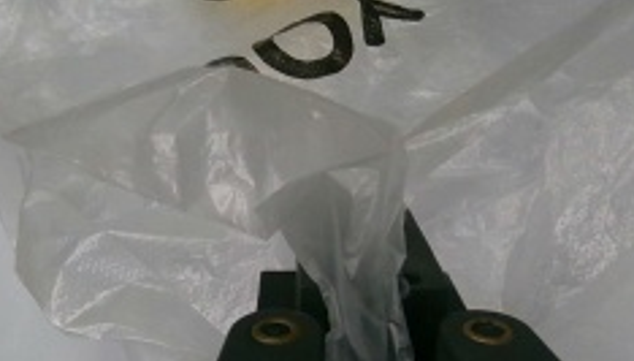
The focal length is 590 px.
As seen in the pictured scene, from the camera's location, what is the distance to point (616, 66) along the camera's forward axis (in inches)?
6.88

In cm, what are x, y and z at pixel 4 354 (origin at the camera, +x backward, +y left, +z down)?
(-17.3, 9.6, 5.3)

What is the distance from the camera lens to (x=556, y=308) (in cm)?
12.9

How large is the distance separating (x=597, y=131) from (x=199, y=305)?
119 millimetres

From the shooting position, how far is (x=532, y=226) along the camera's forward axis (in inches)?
5.79

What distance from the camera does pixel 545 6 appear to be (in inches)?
7.62

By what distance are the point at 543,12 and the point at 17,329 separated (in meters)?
0.19

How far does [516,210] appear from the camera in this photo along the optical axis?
0.499ft

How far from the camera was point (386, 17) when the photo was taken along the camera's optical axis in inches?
8.10

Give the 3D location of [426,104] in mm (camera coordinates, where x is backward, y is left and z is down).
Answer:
(-179, -33, -22)

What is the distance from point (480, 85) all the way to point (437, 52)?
0.02 meters

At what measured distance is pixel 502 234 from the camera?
0.15 m

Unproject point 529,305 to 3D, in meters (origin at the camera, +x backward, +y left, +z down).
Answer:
(-0.131, -0.048, 0.028)

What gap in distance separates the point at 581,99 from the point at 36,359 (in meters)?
0.18

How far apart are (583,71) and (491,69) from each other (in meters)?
0.03

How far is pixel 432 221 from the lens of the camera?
15.5 centimetres

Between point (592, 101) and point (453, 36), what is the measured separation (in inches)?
1.90

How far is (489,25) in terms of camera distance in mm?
194
